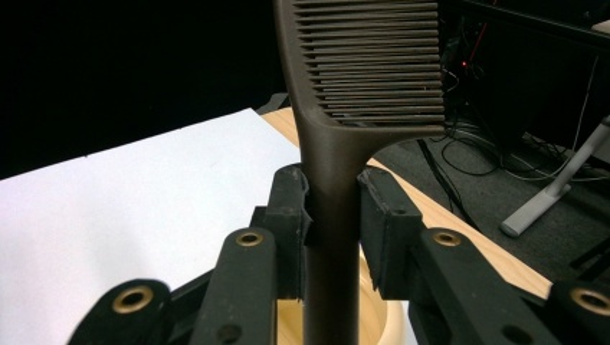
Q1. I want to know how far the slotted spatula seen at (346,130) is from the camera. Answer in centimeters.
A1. 9.6 cm

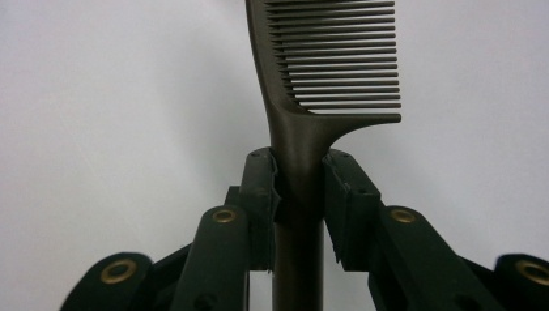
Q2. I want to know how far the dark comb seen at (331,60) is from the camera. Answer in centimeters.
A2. 9.5 cm

